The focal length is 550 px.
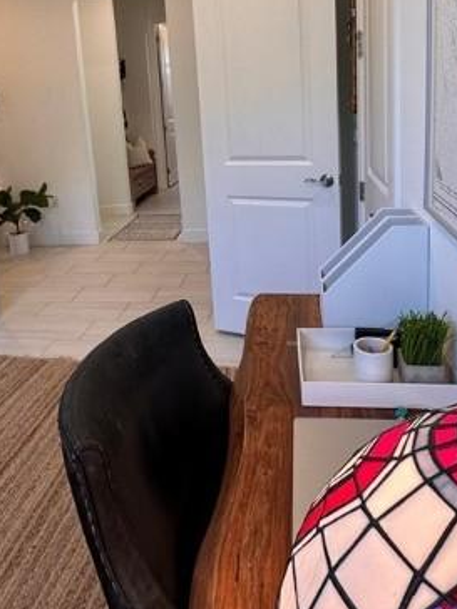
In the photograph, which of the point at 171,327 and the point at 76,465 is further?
the point at 171,327

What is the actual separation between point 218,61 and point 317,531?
244 centimetres

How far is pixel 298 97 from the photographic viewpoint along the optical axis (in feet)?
7.95

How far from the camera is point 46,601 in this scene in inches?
65.8

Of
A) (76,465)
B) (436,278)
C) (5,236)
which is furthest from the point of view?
(5,236)

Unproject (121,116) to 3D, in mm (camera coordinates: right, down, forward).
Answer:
(-1129, -1990, 5386)

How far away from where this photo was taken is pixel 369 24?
190 centimetres

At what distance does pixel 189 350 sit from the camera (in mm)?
1121

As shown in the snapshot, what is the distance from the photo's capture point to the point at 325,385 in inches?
42.0

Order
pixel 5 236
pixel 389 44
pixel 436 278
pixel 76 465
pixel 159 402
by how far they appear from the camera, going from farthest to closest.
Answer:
pixel 5 236, pixel 389 44, pixel 436 278, pixel 159 402, pixel 76 465

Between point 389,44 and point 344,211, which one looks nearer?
point 389,44

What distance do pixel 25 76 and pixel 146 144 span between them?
228 centimetres

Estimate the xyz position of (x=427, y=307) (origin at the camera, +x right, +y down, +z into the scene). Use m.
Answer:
(0.43, -0.01, 1.28)

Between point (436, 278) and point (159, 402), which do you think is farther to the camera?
point (436, 278)

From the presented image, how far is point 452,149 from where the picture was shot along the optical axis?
0.97 meters

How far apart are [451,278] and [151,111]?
6.32 metres

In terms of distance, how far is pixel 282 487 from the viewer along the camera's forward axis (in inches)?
35.6

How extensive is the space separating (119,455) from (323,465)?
1.04ft

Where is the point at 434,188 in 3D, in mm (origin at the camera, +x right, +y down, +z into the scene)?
(414, -245, 1123)

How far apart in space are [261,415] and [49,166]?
14.7ft

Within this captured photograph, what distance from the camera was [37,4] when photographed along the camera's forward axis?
4377mm

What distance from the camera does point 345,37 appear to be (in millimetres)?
2475
